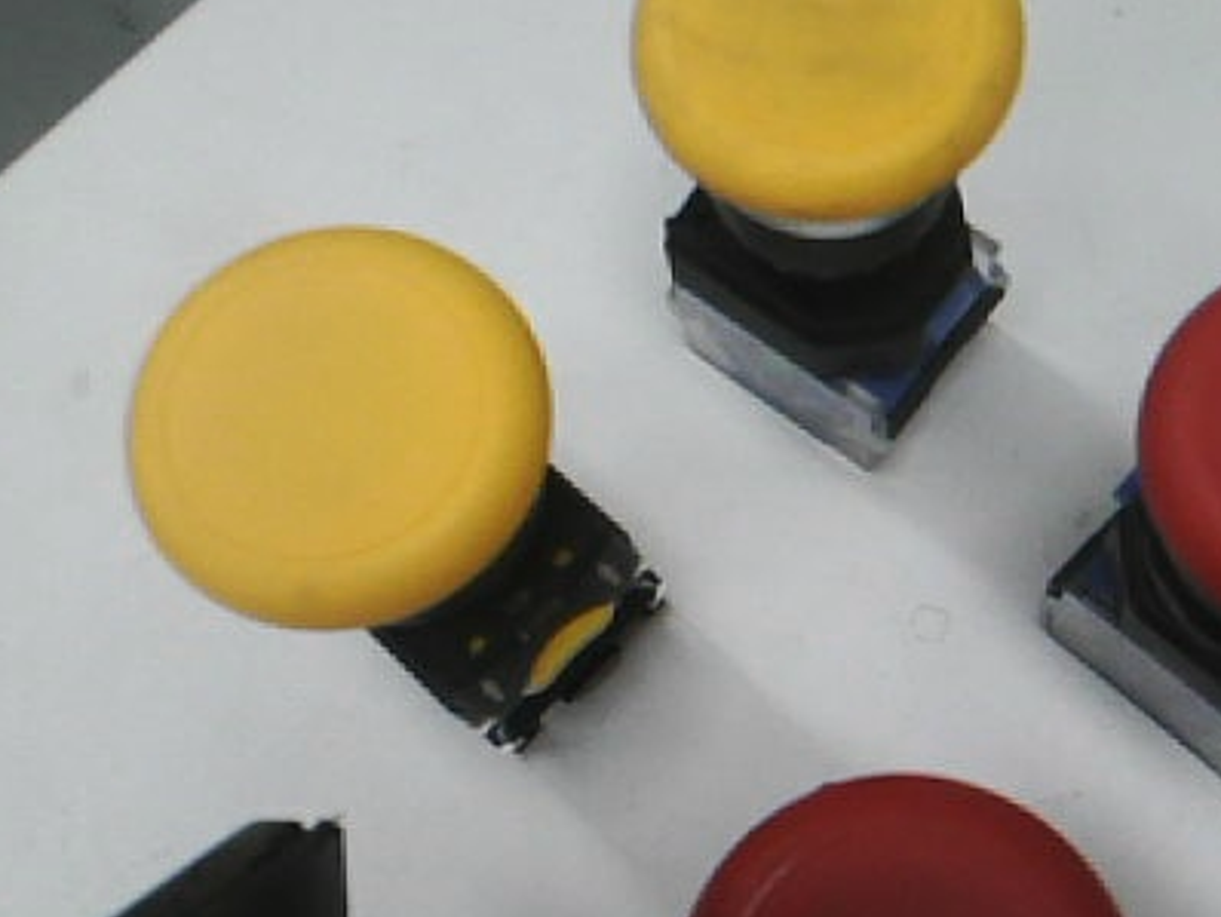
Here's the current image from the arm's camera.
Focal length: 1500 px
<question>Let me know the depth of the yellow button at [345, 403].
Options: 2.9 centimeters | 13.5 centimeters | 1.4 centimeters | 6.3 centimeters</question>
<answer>13.5 centimeters</answer>
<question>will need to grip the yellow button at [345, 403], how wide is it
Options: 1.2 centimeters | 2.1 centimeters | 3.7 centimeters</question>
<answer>3.7 centimeters</answer>
